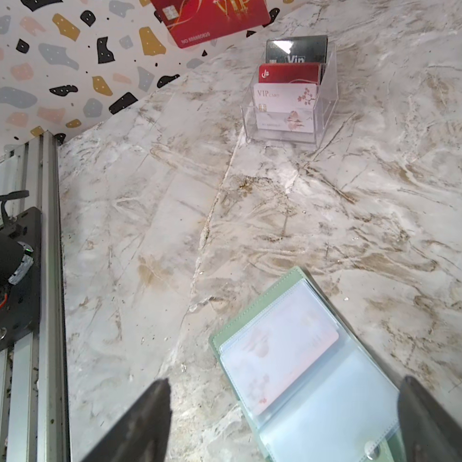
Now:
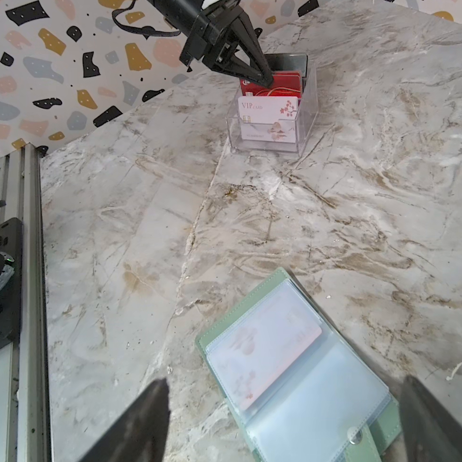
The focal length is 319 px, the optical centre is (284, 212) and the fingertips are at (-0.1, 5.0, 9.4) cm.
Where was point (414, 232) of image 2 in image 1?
[440, 232]
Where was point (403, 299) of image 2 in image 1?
[427, 304]
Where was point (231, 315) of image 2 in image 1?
[244, 314]
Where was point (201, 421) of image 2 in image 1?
[215, 422]
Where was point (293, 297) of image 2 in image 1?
[309, 298]
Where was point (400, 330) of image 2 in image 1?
[423, 338]
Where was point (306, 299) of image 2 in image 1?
[322, 301]
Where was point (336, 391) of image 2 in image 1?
[353, 401]
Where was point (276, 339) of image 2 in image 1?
[291, 342]
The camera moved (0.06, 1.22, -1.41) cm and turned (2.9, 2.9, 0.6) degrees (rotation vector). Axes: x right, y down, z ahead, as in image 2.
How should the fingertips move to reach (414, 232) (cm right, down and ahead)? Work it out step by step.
In image 1: (440, 232)
Lens distortion: small
With the camera's turn undone = (440, 232) rotated by (-2.9, -2.9, -0.6) degrees = (421, 246)
Disparity in y = 246 - 232 = 14 px
Pixels from centre = 246 - 212 = 34 px
Depth = (focal length · move down - pixels from centre · move ahead) / disparity = (319 · 1.22 - 34 · (-1.41)) / 14 = (389.18 - (-47.94)) / 14 = 437.12 / 14 = 31.2 cm
Right of the camera = (x - centre x) · depth / focal length = (414 - 284) · 31.2 / 319 = 12.7 cm
Down from the camera = (y - centre y) · depth / focal length = (232 - 212) · 31.2 / 319 = 2.0 cm
From the fingertips = (right, down, depth) - fingertips = (12.7, 2.0, 31.2) - (-0.1, 5.0, 9.4) = (12.8, -3.0, 21.8) cm
If I closed now, would that point be between the fingertips? no
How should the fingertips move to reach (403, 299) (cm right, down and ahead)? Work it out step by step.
In image 1: (427, 304)
Lens distortion: small
With the camera's turn undone = (427, 304) rotated by (-2.9, -2.9, -0.6) degrees = (411, 318)
Disparity in y = 318 - 299 = 19 px
Pixels from centre = 318 - 212 = 106 px
Depth = (focal length · move down - pixels from centre · move ahead) / disparity = (319 · 1.22 - 106 · (-1.41)) / 19 = (389.18 - (-149.46)) / 19 = 538.64 / 19 = 28.3 cm
Right of the camera ≈ 10.6 cm
Down from the camera ≈ 7.2 cm
From the fingertips = (right, down, depth) - fingertips = (10.6, 7.2, 28.3) - (-0.1, 5.0, 9.4) = (10.7, 2.2, 18.9) cm
If I closed now, would that point be between the fingertips? no
